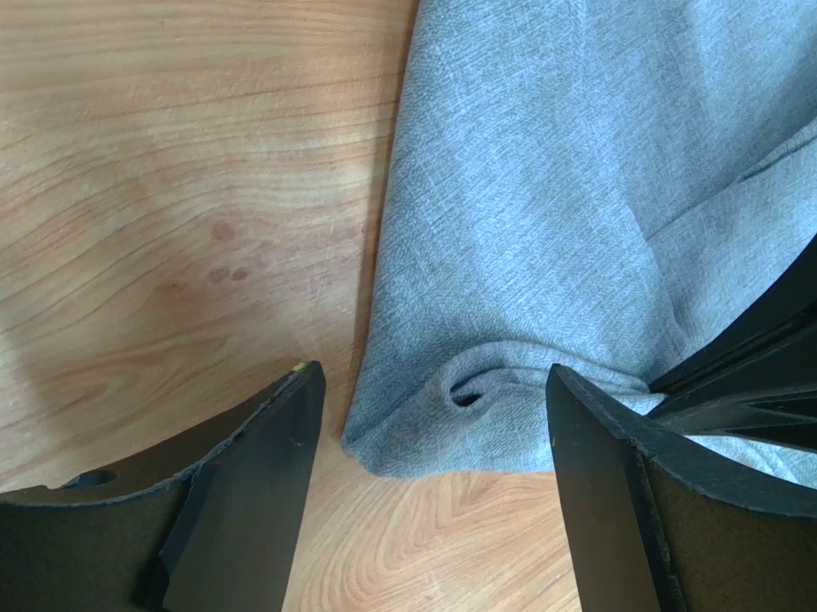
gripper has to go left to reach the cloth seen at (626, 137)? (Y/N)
N.
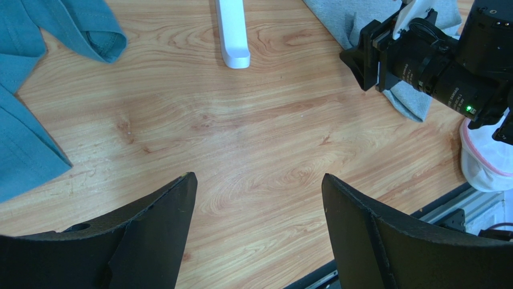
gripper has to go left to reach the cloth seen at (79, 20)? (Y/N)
Y.
